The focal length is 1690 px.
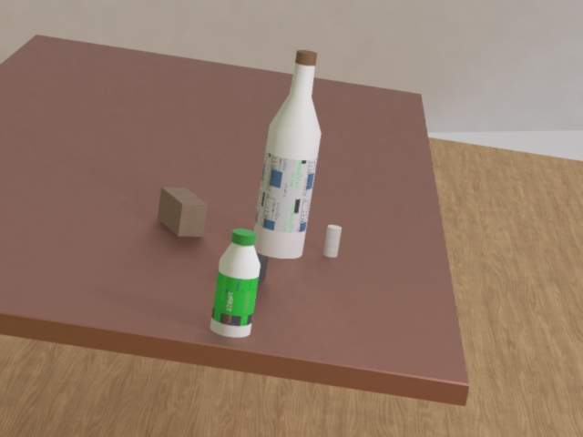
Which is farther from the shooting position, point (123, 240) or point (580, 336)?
point (580, 336)

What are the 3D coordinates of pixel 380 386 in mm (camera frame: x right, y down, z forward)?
(110, 207, 2087)

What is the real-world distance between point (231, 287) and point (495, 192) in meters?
4.150

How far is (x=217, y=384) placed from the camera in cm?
392.5

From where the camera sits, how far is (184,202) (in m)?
2.502

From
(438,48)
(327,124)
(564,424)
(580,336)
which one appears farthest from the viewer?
(438,48)

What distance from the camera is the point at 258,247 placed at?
8.158ft

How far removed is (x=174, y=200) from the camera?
252.1 centimetres

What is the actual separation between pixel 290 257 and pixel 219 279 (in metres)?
0.381

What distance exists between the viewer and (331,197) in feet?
9.404

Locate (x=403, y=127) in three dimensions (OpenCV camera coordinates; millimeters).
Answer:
(231, -188, 3504)

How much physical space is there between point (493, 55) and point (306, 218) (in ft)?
15.532

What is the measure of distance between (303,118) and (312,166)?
0.241 feet

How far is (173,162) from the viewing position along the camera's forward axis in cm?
293.5

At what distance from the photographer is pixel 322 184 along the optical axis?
2.943 metres

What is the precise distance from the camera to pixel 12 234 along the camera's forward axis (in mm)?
2397

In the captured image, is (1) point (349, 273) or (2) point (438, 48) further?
(2) point (438, 48)
